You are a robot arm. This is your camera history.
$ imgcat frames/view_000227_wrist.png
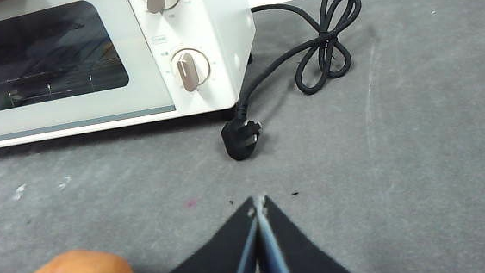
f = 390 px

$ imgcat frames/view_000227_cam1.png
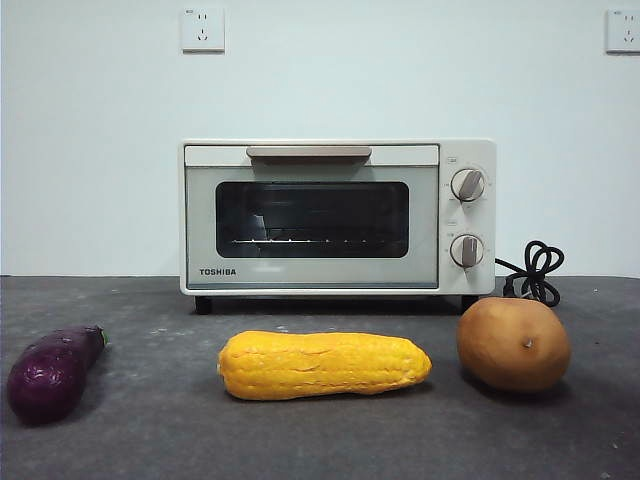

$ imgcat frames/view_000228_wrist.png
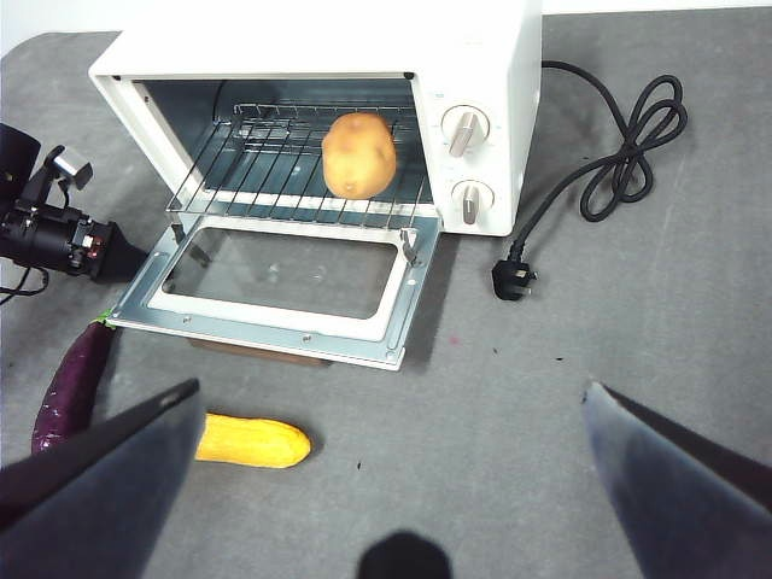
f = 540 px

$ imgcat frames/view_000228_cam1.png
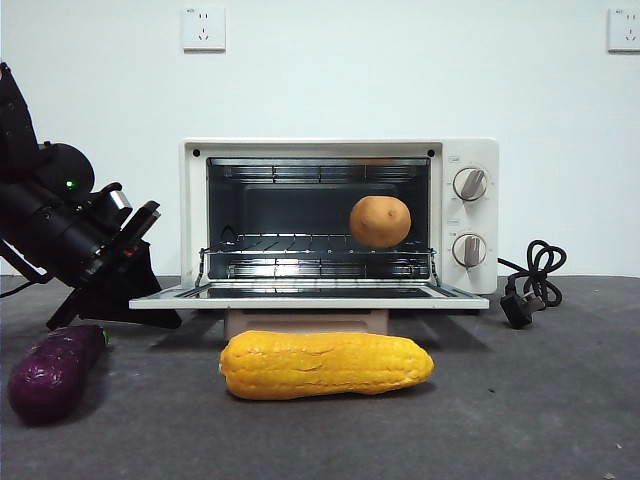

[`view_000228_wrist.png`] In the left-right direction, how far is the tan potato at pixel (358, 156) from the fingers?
Left: 1.2 inches.
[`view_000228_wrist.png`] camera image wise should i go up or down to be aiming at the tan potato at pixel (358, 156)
Up.
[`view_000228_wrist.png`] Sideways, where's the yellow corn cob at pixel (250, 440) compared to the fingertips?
Left: 4.4 inches.
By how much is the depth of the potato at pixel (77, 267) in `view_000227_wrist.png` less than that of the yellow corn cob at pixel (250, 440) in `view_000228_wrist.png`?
8.0 inches.
